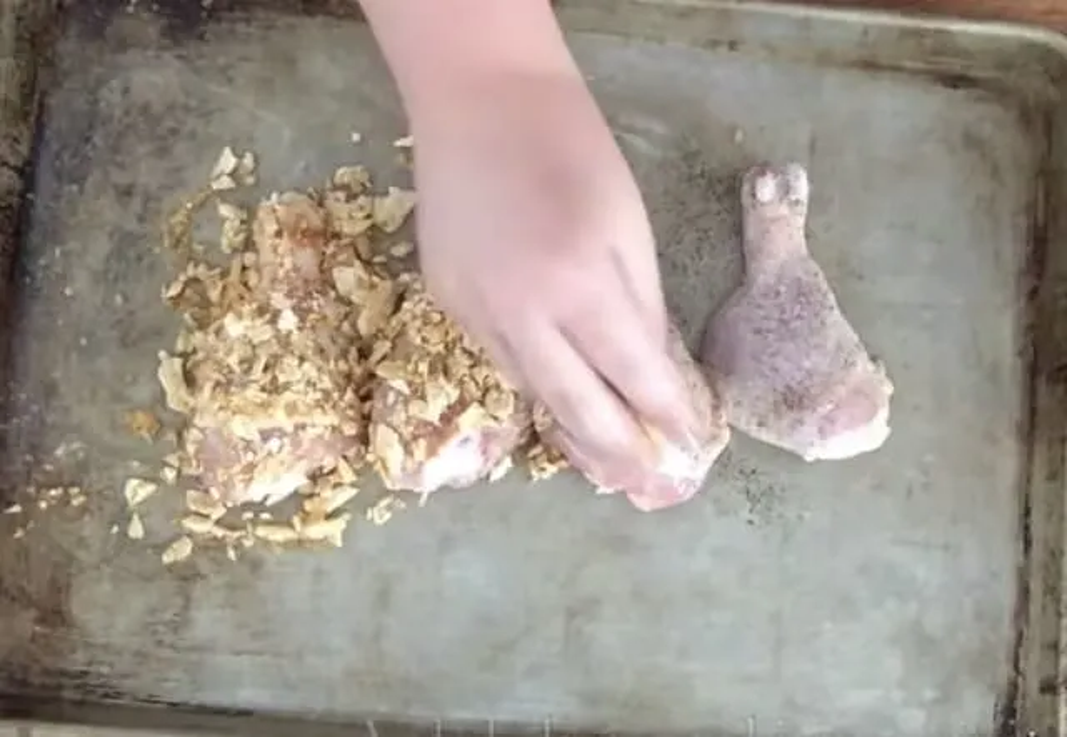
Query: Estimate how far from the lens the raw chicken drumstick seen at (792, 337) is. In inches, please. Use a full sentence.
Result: The distance from the camera to the raw chicken drumstick seen at (792, 337) is 41.9 inches.
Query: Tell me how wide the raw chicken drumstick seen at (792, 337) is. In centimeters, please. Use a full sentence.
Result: In reality, the raw chicken drumstick seen at (792, 337) is 6.3 centimeters wide.
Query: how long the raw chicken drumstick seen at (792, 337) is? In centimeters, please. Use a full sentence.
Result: The span of the raw chicken drumstick seen at (792, 337) along its longest direction is 12.7 centimeters.
